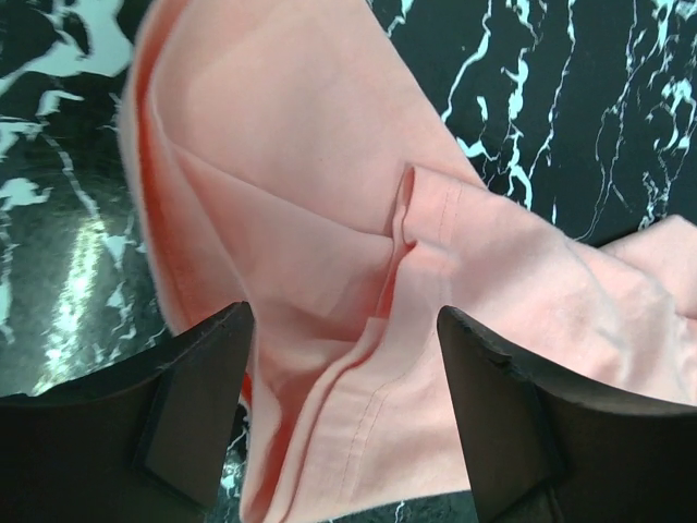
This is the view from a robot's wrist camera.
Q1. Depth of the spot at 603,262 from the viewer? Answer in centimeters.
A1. 22.0

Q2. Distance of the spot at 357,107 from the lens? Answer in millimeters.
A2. 181

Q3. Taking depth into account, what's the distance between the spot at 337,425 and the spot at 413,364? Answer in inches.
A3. 1.5

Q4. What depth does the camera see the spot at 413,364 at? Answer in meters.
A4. 0.169

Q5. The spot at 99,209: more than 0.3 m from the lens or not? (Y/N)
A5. N

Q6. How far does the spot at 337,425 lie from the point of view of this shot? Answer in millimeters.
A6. 168

